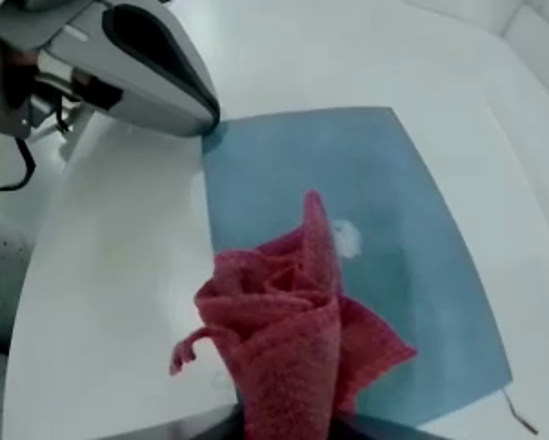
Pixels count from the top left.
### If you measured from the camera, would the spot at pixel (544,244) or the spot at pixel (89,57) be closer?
the spot at pixel (89,57)

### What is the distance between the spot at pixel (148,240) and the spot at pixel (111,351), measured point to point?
2.5 in

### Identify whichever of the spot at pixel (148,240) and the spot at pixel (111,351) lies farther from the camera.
the spot at pixel (148,240)

